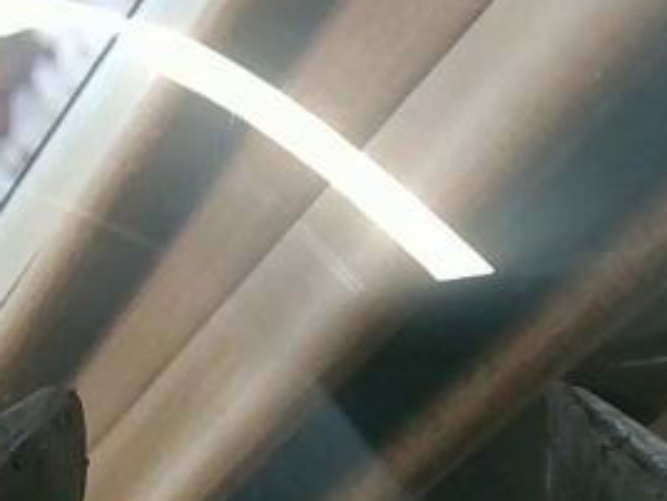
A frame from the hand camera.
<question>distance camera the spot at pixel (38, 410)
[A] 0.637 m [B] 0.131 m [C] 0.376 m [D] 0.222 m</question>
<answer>B</answer>
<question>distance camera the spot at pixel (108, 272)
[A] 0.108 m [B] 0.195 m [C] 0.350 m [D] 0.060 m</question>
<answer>B</answer>
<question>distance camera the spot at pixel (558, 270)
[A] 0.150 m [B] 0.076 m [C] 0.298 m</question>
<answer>A</answer>
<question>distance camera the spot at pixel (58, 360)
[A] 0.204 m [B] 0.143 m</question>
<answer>A</answer>
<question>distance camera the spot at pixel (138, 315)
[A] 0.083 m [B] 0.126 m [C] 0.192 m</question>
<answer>C</answer>
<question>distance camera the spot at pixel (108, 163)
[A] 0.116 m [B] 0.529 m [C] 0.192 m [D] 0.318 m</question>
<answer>C</answer>
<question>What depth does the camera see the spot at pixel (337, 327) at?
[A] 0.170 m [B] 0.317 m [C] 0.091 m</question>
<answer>A</answer>
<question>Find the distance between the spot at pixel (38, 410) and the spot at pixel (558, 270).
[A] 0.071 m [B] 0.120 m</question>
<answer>A</answer>
